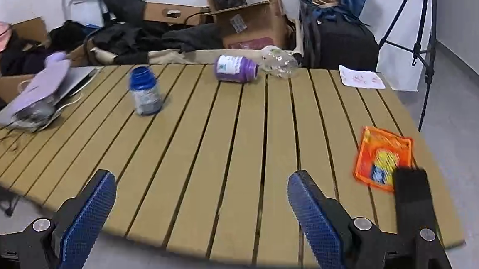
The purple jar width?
~0.063 m
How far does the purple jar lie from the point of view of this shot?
~0.600 m
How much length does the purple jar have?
~0.102 m
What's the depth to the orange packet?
~0.366 m
